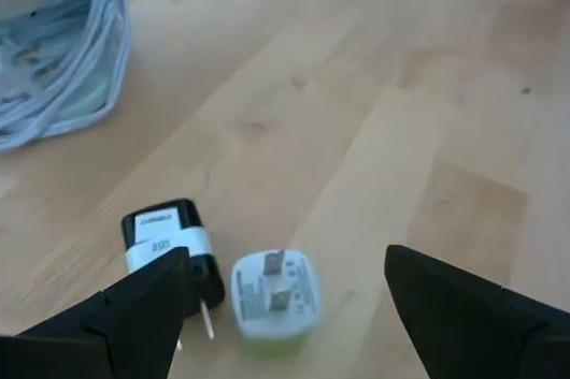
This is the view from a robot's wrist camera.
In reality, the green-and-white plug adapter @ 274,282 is 3.0 cm wide.
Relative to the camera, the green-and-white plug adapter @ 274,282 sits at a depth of 11.8 cm.
